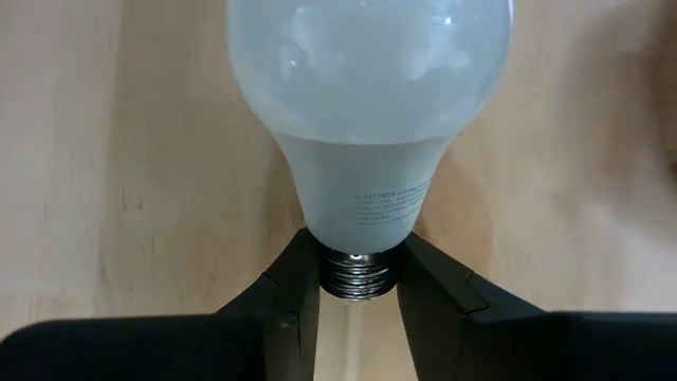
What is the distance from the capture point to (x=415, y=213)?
3.43 inches

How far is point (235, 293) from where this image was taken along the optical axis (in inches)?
4.84

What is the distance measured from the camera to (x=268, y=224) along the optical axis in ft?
0.407

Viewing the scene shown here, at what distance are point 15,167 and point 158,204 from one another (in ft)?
0.163

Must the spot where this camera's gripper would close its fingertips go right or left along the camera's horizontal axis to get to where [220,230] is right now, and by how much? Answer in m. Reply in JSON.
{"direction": "left", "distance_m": 0.052}

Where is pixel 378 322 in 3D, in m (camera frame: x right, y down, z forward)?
(0.016, 0.049, 0.127)

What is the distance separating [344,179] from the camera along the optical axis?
0.233ft

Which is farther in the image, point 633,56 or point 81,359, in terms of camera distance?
point 633,56

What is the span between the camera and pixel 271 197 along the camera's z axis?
0.124 metres

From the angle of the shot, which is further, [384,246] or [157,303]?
[157,303]

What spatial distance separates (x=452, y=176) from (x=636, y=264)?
0.083 m

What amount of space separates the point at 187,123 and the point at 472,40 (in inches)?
3.89

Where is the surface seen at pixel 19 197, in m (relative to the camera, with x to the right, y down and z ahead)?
(-0.109, 0.002, 0.118)

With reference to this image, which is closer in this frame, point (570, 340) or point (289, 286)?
point (570, 340)

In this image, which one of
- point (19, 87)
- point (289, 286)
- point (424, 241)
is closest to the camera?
point (289, 286)

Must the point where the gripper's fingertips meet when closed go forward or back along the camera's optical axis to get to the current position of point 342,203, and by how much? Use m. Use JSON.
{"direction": "back", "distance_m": 0.033}

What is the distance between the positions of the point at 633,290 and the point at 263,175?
151mm

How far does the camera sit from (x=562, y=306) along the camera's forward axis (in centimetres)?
13.3

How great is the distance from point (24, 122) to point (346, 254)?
121 millimetres

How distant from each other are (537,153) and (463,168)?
0.031 metres

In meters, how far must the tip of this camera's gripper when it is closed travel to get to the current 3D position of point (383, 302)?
0.030

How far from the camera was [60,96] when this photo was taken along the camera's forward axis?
0.119 metres

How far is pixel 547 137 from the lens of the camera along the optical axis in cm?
13.3

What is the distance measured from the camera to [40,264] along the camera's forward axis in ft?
0.387

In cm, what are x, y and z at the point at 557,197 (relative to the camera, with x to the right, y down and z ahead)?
(8.6, 0.3, 13.3)

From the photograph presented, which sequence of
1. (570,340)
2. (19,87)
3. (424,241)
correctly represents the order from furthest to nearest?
(19,87)
(424,241)
(570,340)

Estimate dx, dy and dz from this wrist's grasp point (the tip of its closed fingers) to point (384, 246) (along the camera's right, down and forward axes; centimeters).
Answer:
(0.2, -0.4, -2.1)
